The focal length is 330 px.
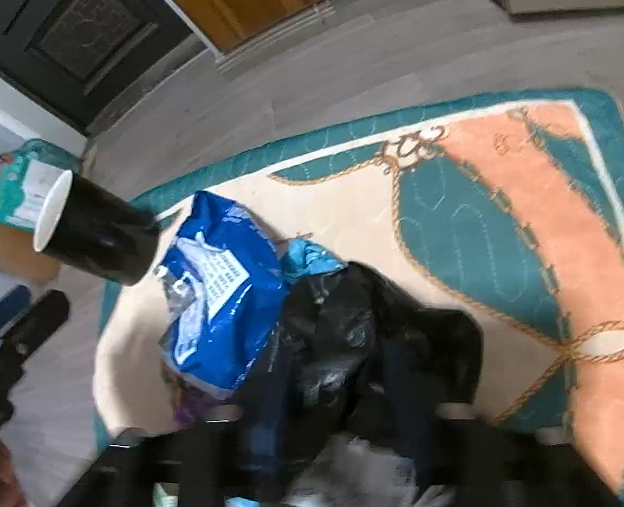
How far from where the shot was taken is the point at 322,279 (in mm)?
141

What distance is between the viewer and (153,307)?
0.286 meters

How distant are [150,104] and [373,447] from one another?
4.214 ft

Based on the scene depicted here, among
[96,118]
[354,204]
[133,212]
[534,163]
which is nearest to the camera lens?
[534,163]

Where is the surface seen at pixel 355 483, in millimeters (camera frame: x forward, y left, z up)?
(95, -14, -80)

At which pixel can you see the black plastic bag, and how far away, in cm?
[378, 327], 11.9 cm

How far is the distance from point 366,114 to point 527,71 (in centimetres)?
31.5

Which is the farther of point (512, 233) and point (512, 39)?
point (512, 39)

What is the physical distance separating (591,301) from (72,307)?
3.867ft

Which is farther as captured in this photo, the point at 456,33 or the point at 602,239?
the point at 456,33

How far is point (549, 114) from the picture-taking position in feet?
0.555

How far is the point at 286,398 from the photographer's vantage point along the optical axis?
83 mm

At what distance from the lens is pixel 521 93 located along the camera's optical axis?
184 mm

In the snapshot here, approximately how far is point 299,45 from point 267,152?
0.642 m

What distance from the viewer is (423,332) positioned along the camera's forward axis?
12.5cm

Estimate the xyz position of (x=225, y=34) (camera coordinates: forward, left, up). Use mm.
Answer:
(680, 227, 544)

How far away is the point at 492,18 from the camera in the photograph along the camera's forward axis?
0.509 metres

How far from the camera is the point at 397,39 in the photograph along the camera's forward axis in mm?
595
